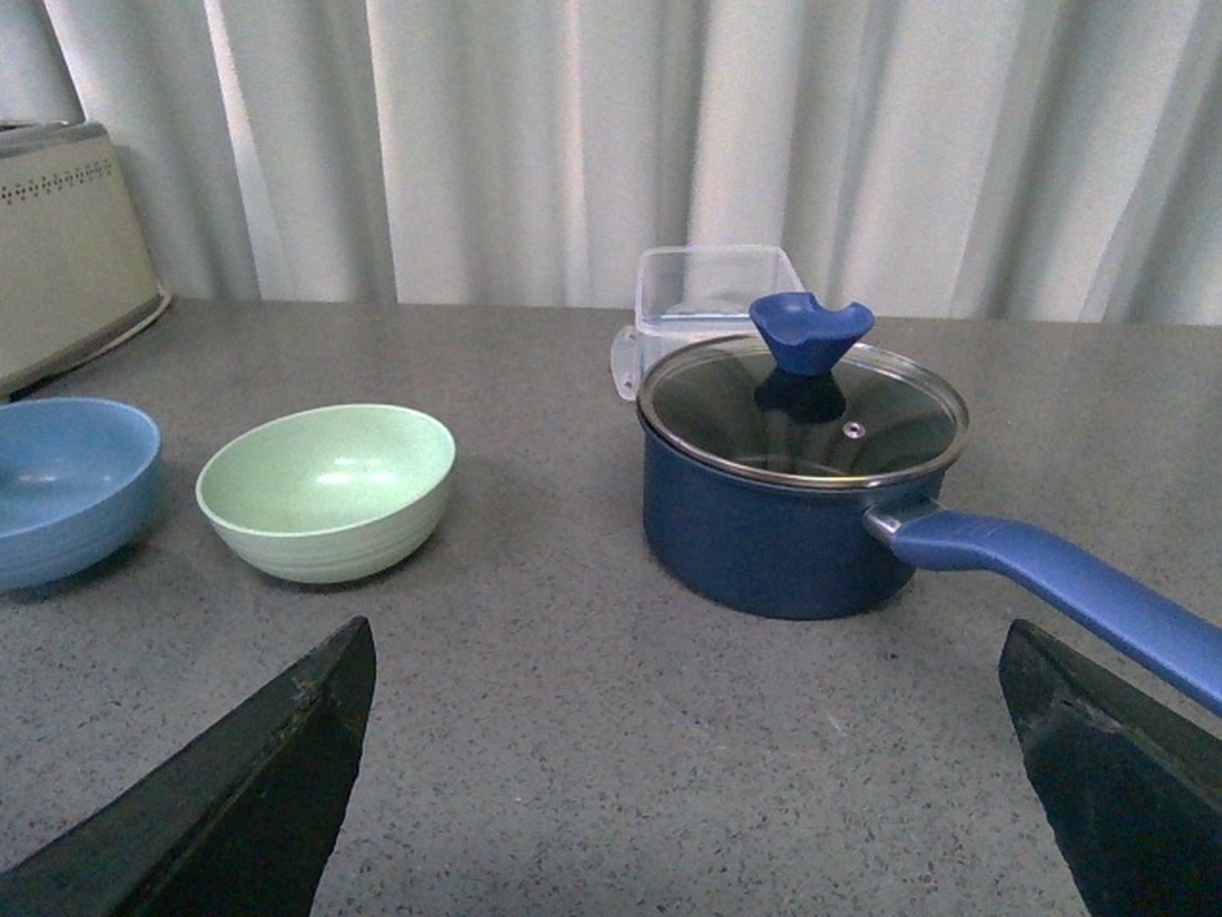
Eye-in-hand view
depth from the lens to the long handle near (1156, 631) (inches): 9.4
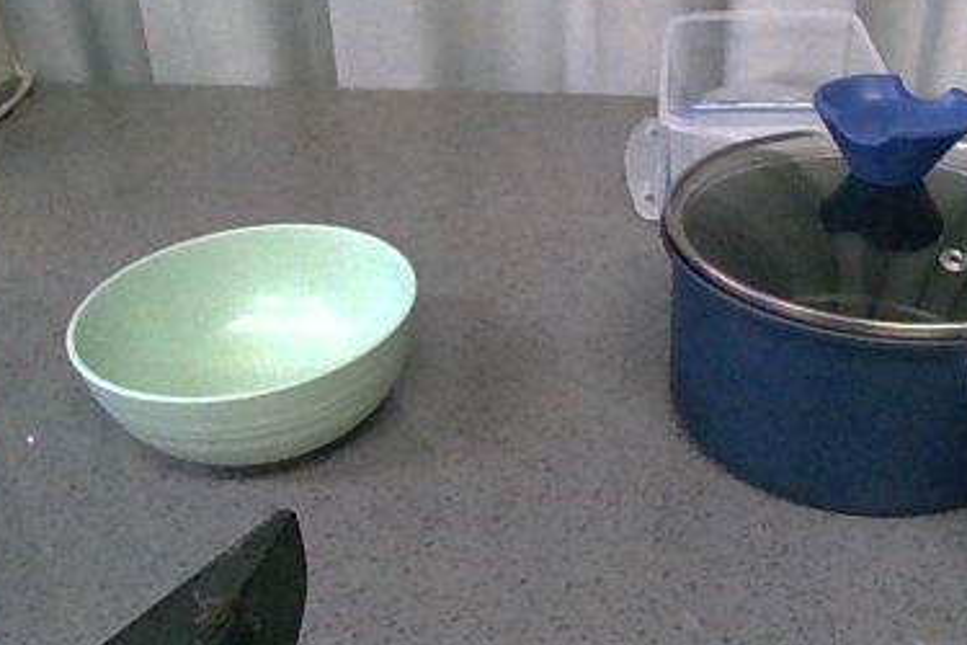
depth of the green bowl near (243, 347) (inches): 18.1
